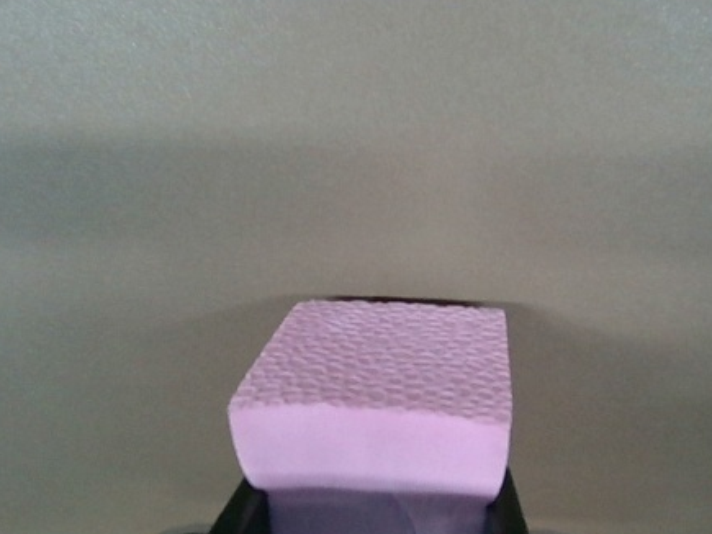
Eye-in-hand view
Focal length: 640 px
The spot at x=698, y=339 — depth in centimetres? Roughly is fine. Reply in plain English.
Estimated at 18 cm.
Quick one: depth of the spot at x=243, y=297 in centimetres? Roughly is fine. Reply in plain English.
Approximately 20 cm.
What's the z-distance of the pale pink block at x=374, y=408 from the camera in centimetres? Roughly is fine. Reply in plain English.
13 cm or so.
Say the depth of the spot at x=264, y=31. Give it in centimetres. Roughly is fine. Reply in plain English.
18 cm from the camera.
